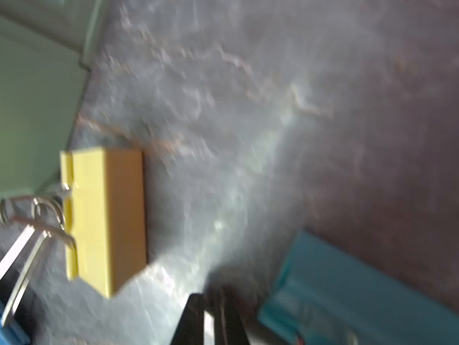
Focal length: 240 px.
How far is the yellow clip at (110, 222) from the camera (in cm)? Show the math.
Actual span ≈ 3.2 cm
Opposite edges: (66, 224), (144, 221)
Span in the image = √((144 − 66)² + (224 − 221)²) = 78 px
Distance from the camera = focal length × actual span / span in the image = 240 × 3.2 / 78 = 9.8 cm
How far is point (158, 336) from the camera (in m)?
0.110
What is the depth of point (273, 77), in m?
0.087
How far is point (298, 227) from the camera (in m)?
0.087
